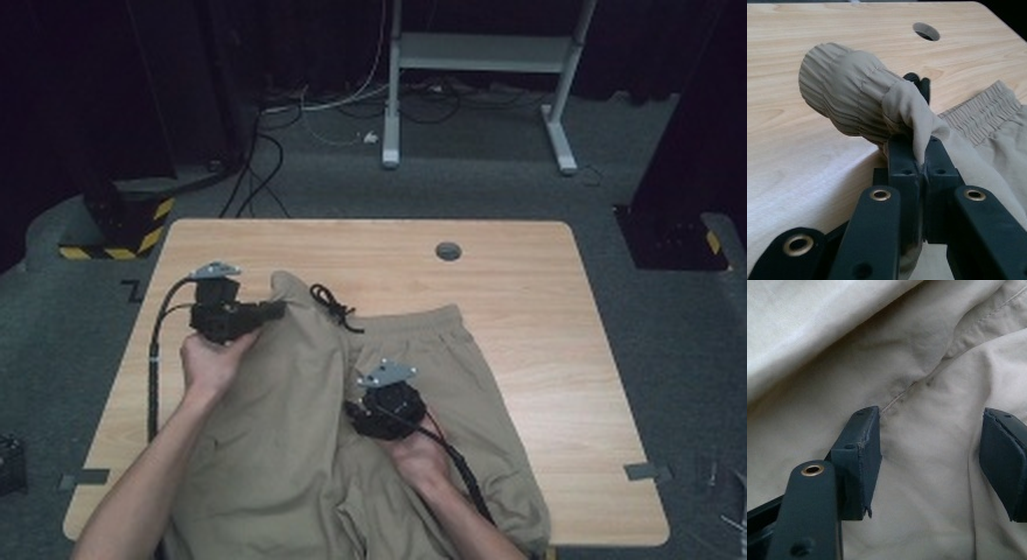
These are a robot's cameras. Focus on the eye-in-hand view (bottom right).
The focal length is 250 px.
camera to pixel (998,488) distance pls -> 8.6 cm
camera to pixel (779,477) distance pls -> 11.2 cm
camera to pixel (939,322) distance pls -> 13.8 cm
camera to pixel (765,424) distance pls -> 11.9 cm
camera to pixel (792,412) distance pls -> 12.4 cm
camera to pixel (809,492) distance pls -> 6.3 cm
